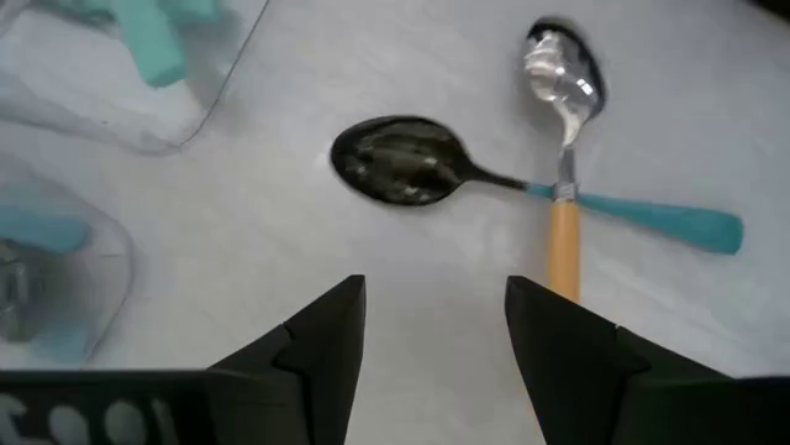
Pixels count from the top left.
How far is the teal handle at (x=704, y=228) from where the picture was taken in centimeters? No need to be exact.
19 cm.
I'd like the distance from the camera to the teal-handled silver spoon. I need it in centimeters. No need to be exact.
19 cm.
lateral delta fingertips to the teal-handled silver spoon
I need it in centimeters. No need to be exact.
Left 1 cm.
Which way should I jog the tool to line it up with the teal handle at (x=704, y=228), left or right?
Right.
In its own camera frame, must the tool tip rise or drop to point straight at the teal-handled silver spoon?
Up.
